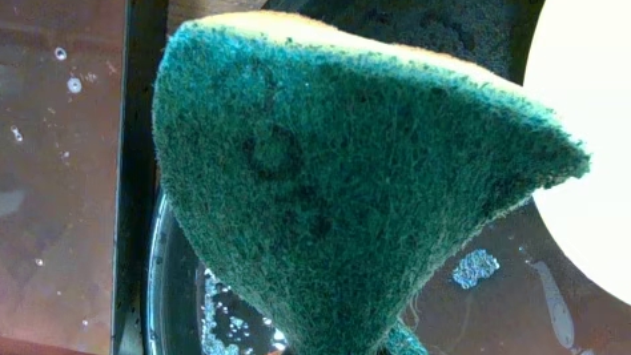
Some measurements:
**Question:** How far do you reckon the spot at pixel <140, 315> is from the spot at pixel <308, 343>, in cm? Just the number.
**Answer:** 12.3

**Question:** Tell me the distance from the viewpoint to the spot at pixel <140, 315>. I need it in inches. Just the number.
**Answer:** 6.7

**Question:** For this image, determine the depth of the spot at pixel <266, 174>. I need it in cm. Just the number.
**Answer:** 6.3

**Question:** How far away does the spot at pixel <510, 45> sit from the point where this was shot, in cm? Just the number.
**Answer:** 15.5

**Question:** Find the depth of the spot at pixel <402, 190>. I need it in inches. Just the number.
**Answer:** 2.4

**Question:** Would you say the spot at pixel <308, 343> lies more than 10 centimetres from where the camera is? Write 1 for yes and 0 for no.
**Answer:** 0

